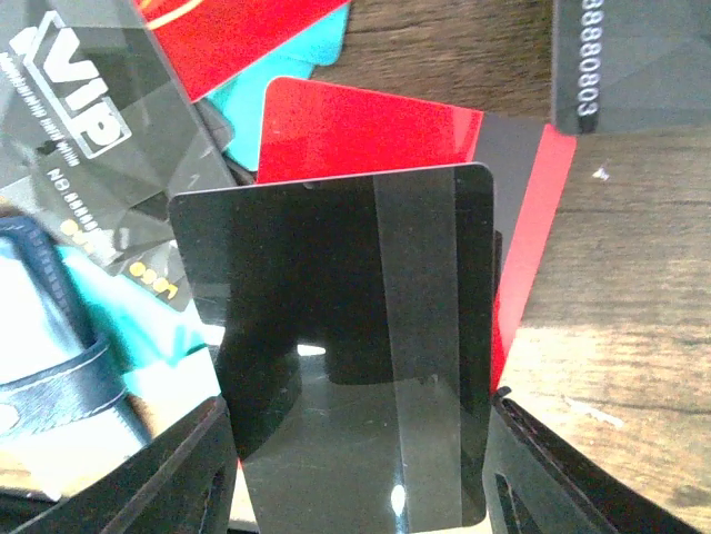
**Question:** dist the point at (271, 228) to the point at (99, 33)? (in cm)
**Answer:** 6.8 cm.

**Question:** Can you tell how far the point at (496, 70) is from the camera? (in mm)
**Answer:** 86 mm.

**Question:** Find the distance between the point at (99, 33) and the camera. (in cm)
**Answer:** 9.7 cm.

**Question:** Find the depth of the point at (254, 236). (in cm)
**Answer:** 7.4 cm.

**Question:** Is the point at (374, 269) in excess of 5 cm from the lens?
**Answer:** Yes.

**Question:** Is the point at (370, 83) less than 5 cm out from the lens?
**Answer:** No.

